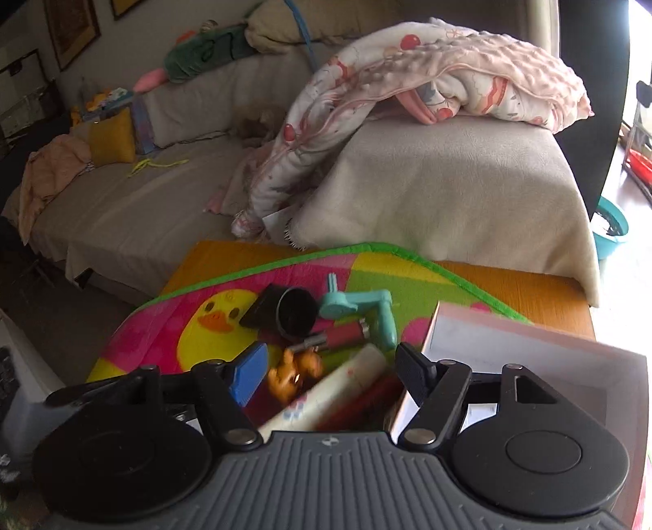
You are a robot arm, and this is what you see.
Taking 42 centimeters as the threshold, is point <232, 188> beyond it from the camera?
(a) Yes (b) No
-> a
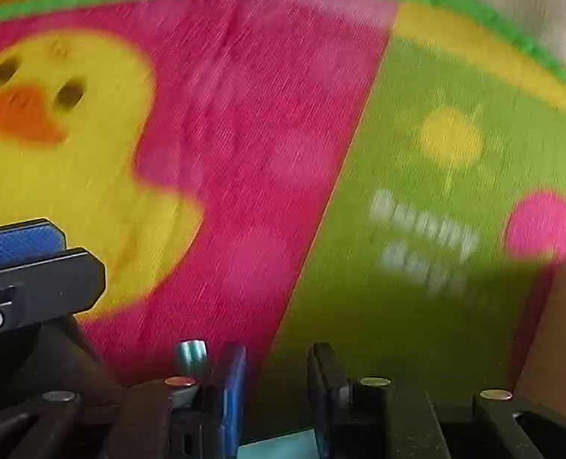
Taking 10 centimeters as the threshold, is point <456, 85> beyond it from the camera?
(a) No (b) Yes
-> b
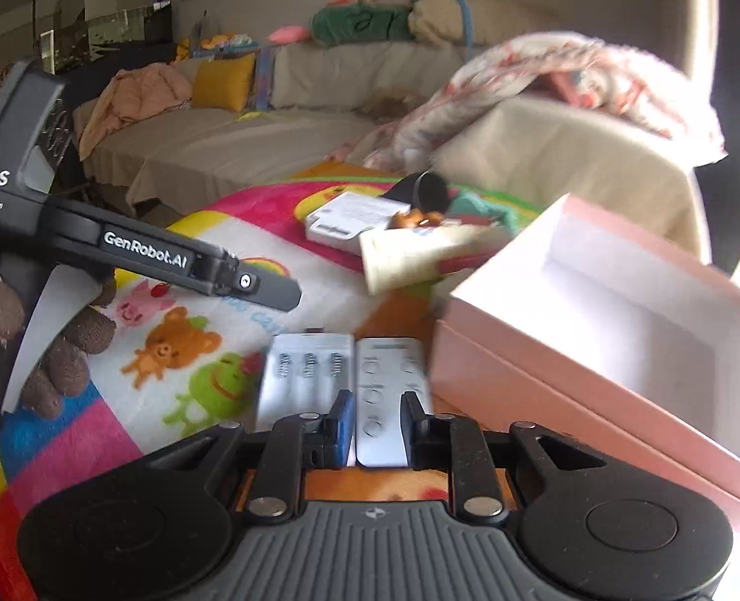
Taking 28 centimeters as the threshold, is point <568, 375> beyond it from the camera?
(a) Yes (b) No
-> b
